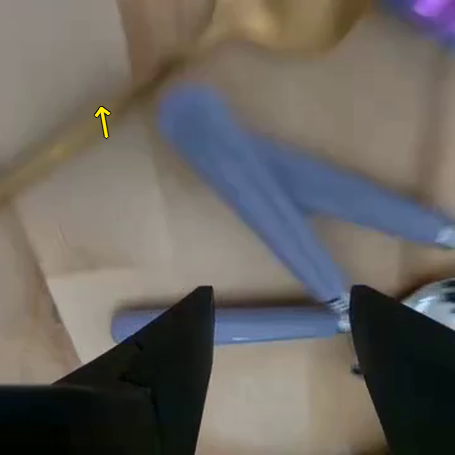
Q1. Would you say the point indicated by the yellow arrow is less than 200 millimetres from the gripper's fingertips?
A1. Yes

